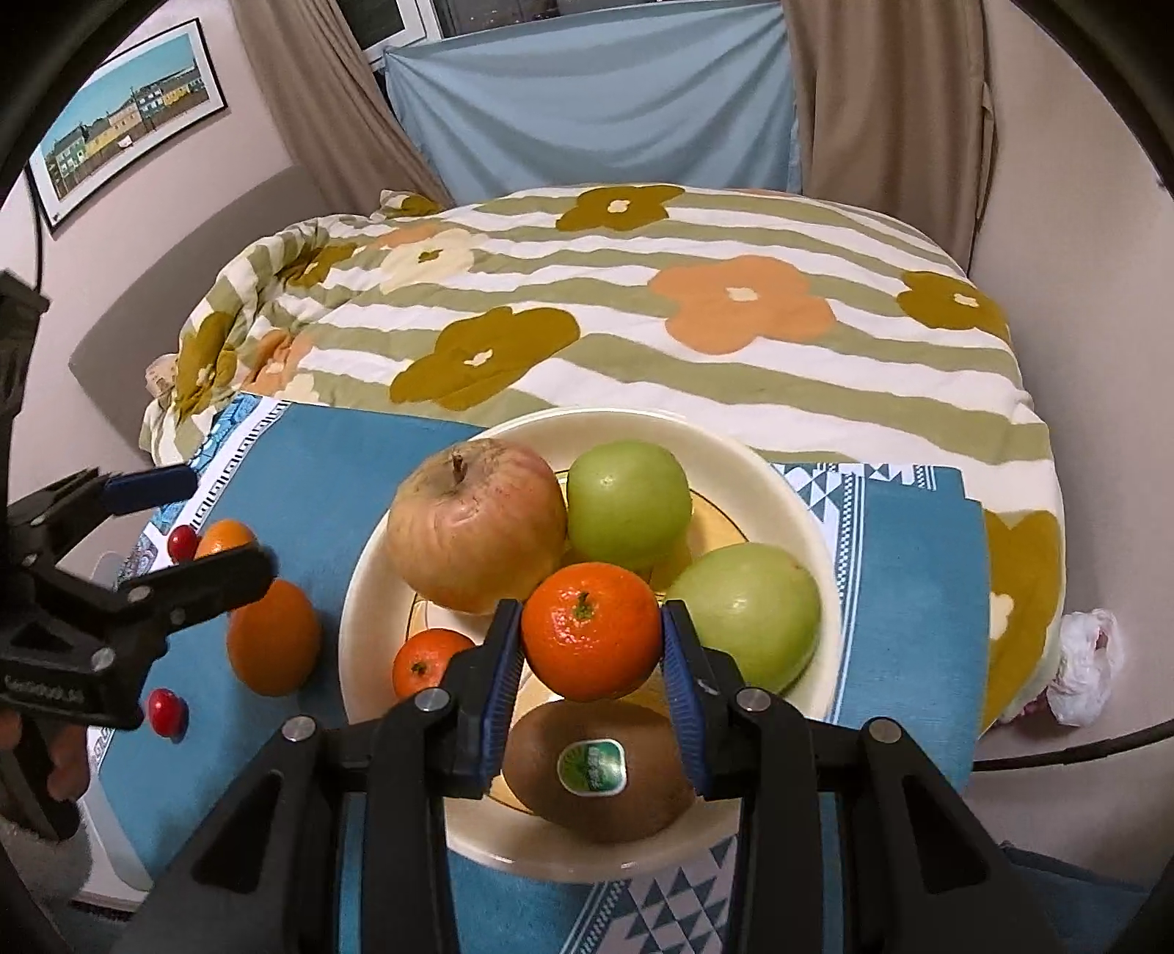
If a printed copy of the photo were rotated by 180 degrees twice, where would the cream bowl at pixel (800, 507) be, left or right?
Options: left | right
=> right
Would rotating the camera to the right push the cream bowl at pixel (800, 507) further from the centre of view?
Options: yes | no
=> no
